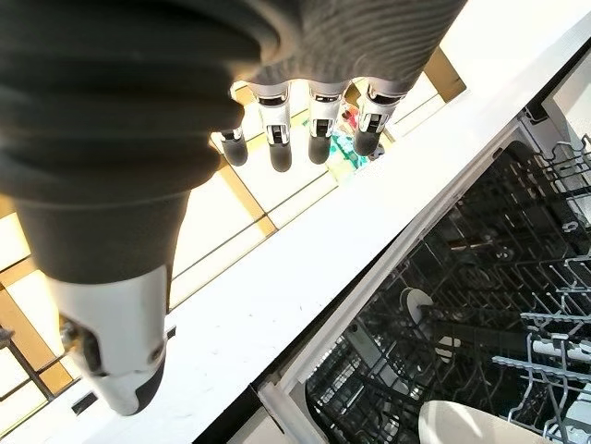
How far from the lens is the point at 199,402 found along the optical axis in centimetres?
16.7

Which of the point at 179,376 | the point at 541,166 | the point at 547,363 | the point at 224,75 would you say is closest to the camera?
the point at 224,75

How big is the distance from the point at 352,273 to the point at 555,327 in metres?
0.266

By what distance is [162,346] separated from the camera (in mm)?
80

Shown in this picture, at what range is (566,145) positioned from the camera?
0.414 meters

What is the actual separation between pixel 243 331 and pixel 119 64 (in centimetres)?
16.9

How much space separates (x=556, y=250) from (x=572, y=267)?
0.053m

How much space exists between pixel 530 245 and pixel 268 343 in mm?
526

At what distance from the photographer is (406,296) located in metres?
0.477

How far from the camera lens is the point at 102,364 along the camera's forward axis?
70 mm

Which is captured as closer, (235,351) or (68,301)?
(68,301)

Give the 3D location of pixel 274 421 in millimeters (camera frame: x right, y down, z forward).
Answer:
(-6, 127, 197)

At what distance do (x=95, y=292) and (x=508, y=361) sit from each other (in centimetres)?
40.5

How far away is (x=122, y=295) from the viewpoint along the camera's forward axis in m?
0.062

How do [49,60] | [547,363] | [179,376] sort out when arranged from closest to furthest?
[49,60]
[179,376]
[547,363]

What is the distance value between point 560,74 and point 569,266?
299 millimetres

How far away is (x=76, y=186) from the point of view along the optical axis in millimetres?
47

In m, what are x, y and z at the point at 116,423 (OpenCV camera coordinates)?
(-0.087, 0.099, 0.152)

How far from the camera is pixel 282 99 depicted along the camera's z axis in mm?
144

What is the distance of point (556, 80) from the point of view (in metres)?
0.442

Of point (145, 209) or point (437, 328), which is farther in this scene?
point (437, 328)

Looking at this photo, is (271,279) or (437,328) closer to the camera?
(271,279)

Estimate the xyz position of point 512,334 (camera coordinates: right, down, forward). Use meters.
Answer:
(0.275, 0.121, 0.351)
